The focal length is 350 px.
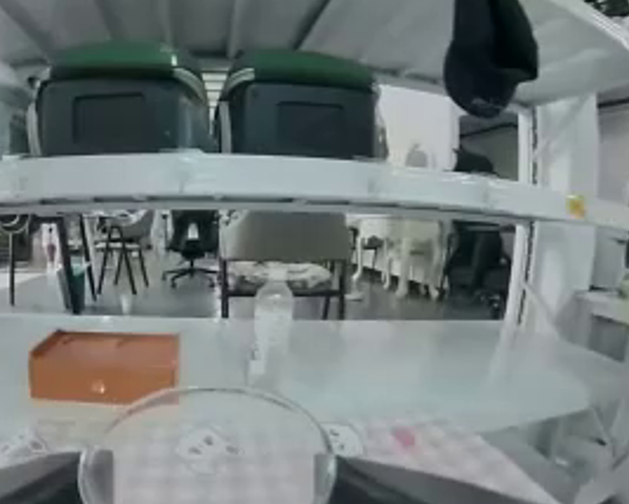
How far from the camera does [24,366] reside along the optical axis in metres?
0.518

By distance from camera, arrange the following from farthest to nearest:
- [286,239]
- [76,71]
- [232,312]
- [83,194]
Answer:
1. [232,312]
2. [286,239]
3. [76,71]
4. [83,194]

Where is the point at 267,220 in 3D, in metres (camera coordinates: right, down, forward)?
(-0.155, -0.108, 1.188)

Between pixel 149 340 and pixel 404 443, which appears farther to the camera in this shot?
pixel 149 340

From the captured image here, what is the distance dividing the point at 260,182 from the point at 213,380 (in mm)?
388

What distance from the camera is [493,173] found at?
2.317 metres

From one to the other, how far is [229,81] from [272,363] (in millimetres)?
503

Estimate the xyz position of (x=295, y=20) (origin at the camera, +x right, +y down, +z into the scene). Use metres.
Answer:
(-0.022, -0.573, 0.813)

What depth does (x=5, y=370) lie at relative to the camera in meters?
0.484

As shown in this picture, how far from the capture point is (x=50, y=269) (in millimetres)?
3240

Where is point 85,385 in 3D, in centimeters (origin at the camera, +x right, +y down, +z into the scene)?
(-34.7, 20.8, 44.8)

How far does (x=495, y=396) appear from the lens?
2.302ft

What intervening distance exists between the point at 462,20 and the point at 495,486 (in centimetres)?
63.7

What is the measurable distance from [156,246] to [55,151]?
335.4 cm

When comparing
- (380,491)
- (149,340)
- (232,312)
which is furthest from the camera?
(232,312)

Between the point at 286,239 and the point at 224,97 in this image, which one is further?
the point at 286,239

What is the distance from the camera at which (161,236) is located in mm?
3569

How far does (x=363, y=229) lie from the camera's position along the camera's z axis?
4.364m

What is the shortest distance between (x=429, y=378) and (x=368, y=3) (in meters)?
0.823

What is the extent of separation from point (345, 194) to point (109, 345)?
18.48 inches

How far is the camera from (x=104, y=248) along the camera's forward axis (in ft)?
9.620

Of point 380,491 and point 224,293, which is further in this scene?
point 224,293

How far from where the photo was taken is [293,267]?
134.7 cm
